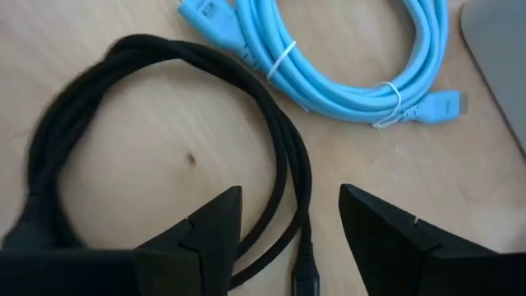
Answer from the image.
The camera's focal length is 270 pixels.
How much do the fingers need to go left or right to get in line with the connector near column 442, row 105? [cm]
Answer:
Right 9.8 cm
Give the along-axis distance from the fingertip plane to the connector near column 442, row 105. [cm]
Answer:
6.3 cm
For pointing straight at the connector near column 442, row 105, is the needed shift up or down in the camera frame?
Answer:
Up
